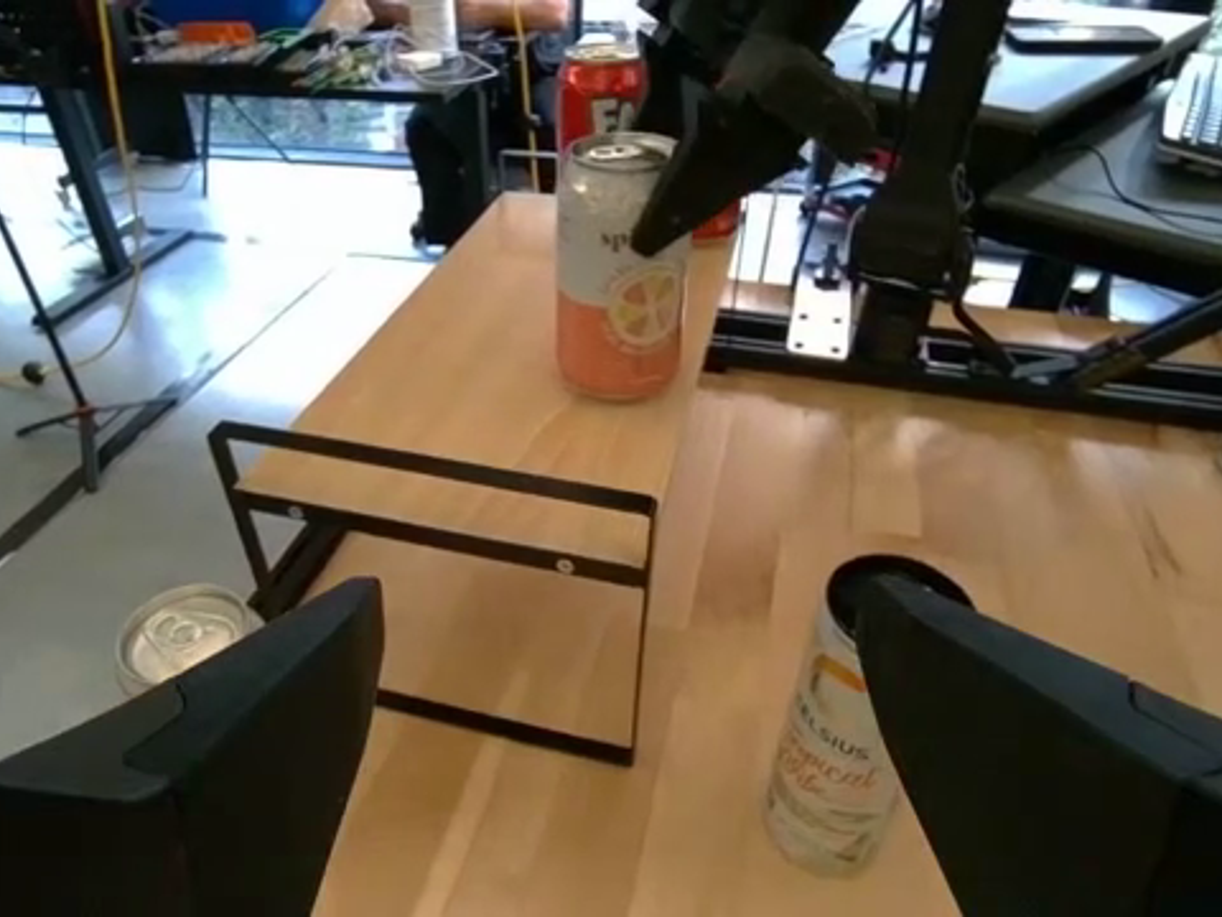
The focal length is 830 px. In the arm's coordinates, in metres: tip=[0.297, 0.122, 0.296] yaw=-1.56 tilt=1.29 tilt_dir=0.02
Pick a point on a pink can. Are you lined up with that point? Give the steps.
Pink can: at (622, 268)
Spot straight below the gripper: below the picture
Error right in the picture ≈ 0.025 m
Error up in the picture ≈ 0.282 m
Picture right, in the arm's axes = (cos(yaw), sin(yaw)) = (cos(-1.56), sin(-1.56)) = (0.011, -1.000)
Picture up, in the arm's axes = (-sin(yaw), cos(yaw)) = (1.000, 0.011)
Move = error right × picture right + error up × picture up = 0.025 × (0.011, -1.000) + 0.282 × (1.000, 0.011) = (0.282, -0.022) m
New position = tip + move = (0.297, 0.122) + (0.282, -0.022) = (0.579, 0.100) m
Length of the move = √(0.282² + (-0.022)²) = 0.283 m
Lined up (within 0.02 m)? 0.283 ≥ 0.02, so no
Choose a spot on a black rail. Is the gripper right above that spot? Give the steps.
Black rail: at (439, 467)
Spot straight below the gripper: below the picture
Error right in the picture ≈ -0.056 m
Error up in the picture ≈ 0.202 m
Picture right, in the arm's axes = (cos(yaw), sin(yaw)) = (cos(-1.56), sin(-1.56)) = (0.011, -1.000)
Picture up, in the arm's axes = (-sin(yaw), cos(yaw)) = (1.000, 0.011)
Move = error right × picture right + error up × picture up = -0.056 × (0.011, -1.000) + 0.202 × (1.000, 0.011) = (0.201, 0.058) m
New position = tip + move = (0.297, 0.122) + (0.201, 0.058) = (0.498, 0.180) m
Length of the move = √(0.201² + 0.058²) = 0.209 m
Lined up (within 0.02 m)? 0.209 ≥ 0.02, so no
